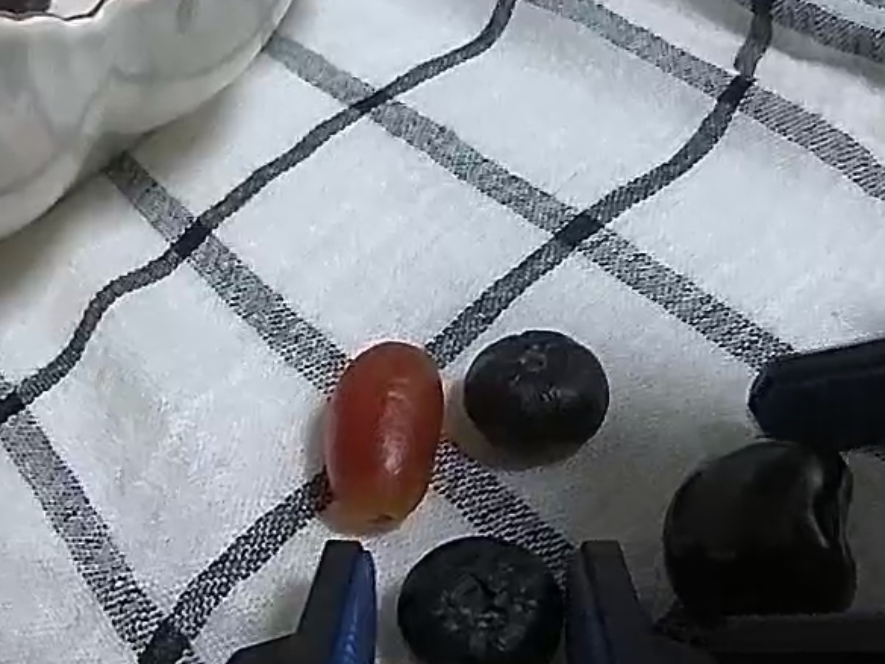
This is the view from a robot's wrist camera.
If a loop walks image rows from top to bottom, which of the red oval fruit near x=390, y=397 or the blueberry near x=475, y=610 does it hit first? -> the red oval fruit
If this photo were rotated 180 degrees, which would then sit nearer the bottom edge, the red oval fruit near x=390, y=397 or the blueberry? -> the red oval fruit
